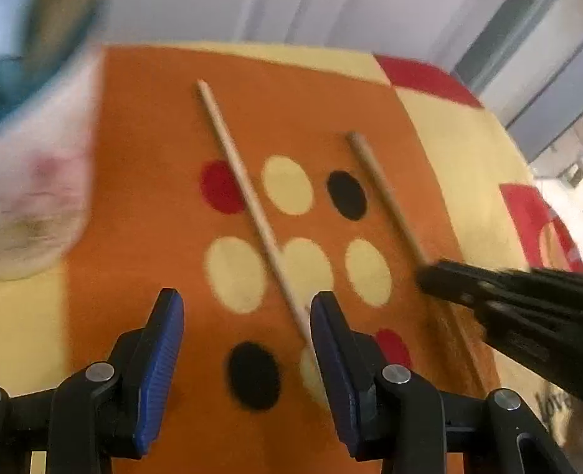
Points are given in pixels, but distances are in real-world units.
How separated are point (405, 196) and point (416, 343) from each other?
104 millimetres

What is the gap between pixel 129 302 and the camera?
6.72 inches

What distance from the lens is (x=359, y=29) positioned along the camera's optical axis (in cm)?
63.6

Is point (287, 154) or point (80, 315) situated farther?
point (287, 154)

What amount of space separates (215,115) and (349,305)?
0.465ft

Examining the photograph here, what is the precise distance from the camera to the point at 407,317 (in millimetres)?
222

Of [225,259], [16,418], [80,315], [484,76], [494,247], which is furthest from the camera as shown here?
[484,76]

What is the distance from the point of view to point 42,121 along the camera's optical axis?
3.25 inches

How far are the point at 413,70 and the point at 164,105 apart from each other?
0.256 m

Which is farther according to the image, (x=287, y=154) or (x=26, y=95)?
(x=287, y=154)

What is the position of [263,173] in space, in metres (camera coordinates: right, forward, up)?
(-0.017, 0.231, 0.038)

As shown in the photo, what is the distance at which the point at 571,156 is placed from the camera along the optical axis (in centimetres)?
140.0

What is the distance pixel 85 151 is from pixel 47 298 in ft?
0.258

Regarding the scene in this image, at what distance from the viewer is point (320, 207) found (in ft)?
0.769

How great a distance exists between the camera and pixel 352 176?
10.03 inches

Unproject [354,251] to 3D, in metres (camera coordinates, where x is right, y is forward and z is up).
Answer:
(0.038, 0.229, -0.009)

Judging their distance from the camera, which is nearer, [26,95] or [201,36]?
[26,95]

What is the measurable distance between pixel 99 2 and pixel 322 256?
171 millimetres

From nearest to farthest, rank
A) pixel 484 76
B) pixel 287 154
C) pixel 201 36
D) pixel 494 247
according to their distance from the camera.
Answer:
pixel 287 154
pixel 494 247
pixel 201 36
pixel 484 76

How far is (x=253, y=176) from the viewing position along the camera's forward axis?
0.227 metres

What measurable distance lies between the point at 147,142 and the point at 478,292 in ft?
0.680

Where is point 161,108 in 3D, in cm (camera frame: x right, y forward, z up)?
(-8.2, 22.6, 8.2)

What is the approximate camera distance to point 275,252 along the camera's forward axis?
0.205m
